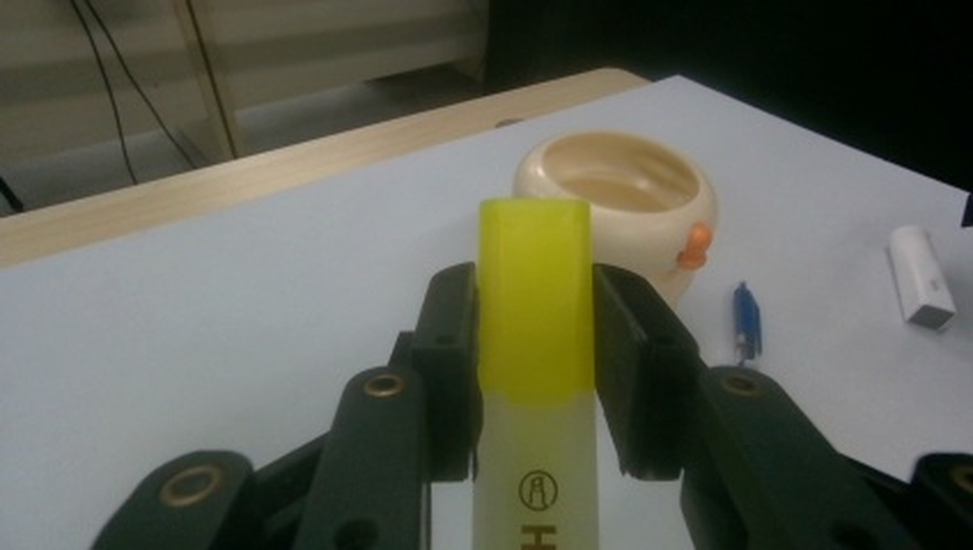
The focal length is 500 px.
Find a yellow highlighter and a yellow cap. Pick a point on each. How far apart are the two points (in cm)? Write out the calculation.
Yellow highlighter: at (535, 486), depth ≈ 8.4 cm
Yellow cap: at (535, 367), depth ≈ 9.1 cm
Difference in the image plane ≈ 1.9 cm
Depth difference = 9.1 - 8.4 = 0.7 cm
Distance = sqrt(difference in the image plane^2 + depth difference^2) = sqrt(1.9^2 + 0.7^2) = 2.0 cm
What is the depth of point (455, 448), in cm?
7.6
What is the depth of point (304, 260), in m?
0.325
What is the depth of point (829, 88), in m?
0.700
